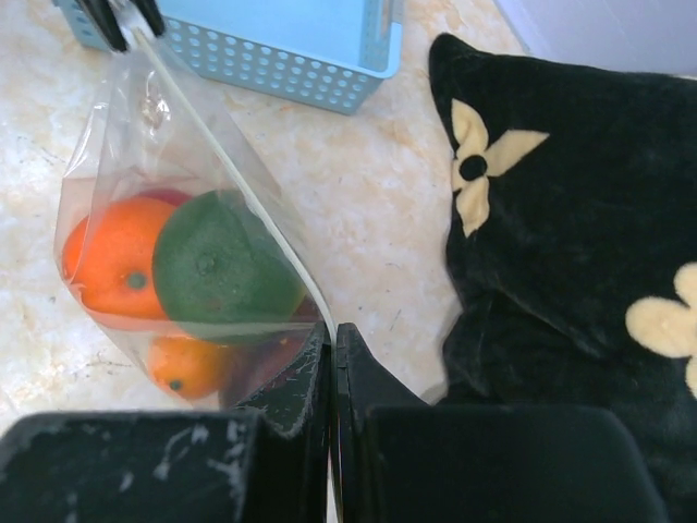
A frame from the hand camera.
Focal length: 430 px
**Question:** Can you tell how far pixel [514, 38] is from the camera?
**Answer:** 57.0 cm

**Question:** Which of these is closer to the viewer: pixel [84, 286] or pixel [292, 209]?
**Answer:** pixel [84, 286]

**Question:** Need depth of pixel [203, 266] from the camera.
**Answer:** 19.4 cm

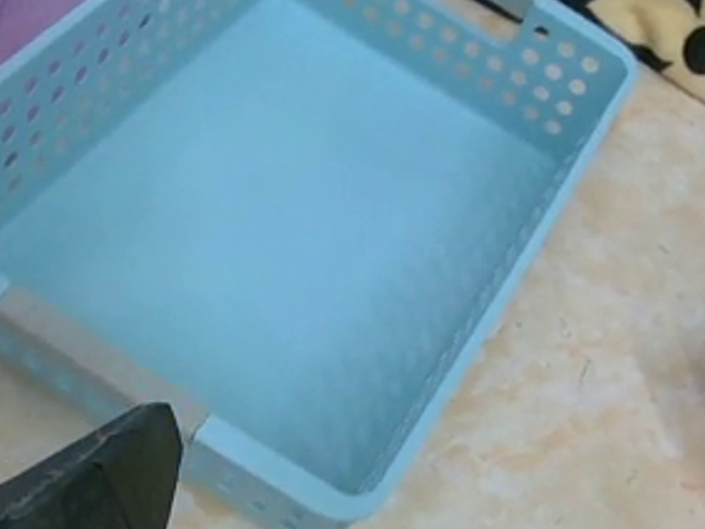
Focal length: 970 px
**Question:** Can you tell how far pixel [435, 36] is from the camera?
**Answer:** 52.8 cm

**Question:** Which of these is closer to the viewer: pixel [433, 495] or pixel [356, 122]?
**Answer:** pixel [433, 495]

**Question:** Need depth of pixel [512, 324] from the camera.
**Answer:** 47.8 cm

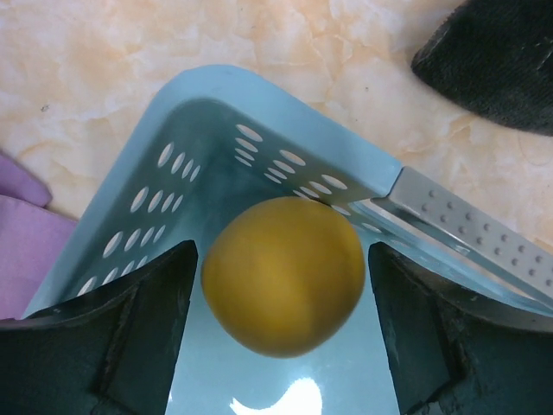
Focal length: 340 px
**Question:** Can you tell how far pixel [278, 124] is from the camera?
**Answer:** 8.7 cm

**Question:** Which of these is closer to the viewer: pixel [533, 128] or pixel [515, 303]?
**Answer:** pixel [515, 303]

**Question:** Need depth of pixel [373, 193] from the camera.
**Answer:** 9.3 cm

